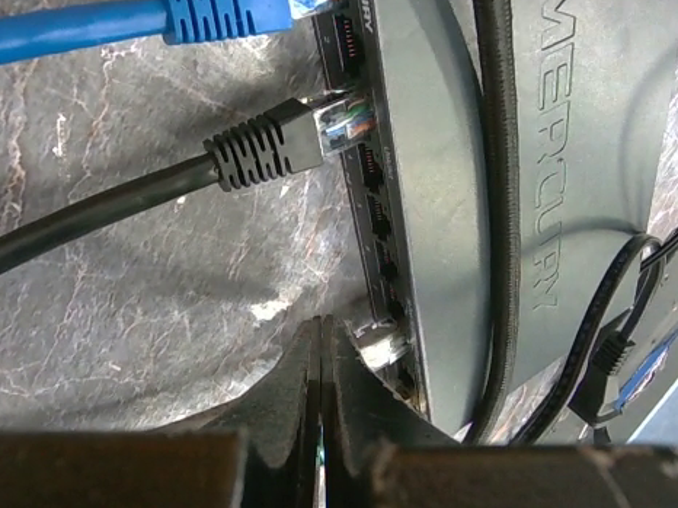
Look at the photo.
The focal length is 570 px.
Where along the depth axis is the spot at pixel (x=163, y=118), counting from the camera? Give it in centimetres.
roughly 11.7 cm

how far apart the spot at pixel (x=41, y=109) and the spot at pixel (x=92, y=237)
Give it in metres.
roughly 0.028 m

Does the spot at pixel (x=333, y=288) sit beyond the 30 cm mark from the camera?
no

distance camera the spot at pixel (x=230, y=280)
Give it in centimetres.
roughly 14.5 cm

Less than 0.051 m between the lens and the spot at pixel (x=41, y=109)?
no

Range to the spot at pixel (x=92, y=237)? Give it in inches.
roughly 4.7 in

